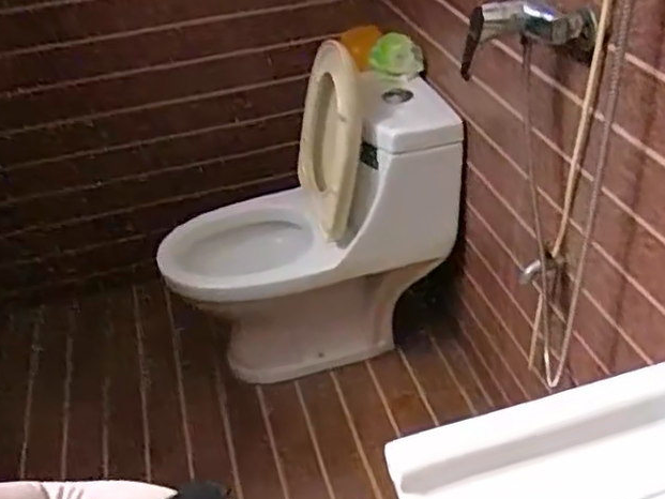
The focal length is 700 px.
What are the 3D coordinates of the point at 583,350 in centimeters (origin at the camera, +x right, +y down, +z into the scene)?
(41.0, 16.6, 111.9)

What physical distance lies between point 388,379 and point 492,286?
1.409 ft

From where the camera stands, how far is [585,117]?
1035mm

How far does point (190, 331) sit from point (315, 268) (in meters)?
0.445

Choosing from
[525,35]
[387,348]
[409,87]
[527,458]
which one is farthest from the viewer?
[387,348]

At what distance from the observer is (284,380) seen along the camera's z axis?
1927 mm

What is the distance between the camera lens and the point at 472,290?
5.540 feet

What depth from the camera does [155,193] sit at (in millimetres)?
2220

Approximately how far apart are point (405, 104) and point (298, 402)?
865 millimetres

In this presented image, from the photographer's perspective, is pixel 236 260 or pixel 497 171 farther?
pixel 236 260

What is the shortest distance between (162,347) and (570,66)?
132.3cm

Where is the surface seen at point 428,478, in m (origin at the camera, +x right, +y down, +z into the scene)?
(0.090, 0.213, 0.636)

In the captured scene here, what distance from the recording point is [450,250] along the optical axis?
165.7 centimetres

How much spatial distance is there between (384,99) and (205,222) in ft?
1.807

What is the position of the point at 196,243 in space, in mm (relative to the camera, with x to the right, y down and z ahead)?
(-342, -12, 1780)

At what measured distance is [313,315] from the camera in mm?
1838

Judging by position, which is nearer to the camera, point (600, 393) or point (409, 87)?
point (600, 393)

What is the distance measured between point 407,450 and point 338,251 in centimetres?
103.0

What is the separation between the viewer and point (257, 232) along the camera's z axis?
1.846 meters

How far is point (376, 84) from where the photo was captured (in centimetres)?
168.1

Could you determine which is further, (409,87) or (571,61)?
(409,87)

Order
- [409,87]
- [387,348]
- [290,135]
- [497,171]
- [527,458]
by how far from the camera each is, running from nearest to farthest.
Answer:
[527,458]
[497,171]
[409,87]
[387,348]
[290,135]

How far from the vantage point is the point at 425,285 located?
1750mm
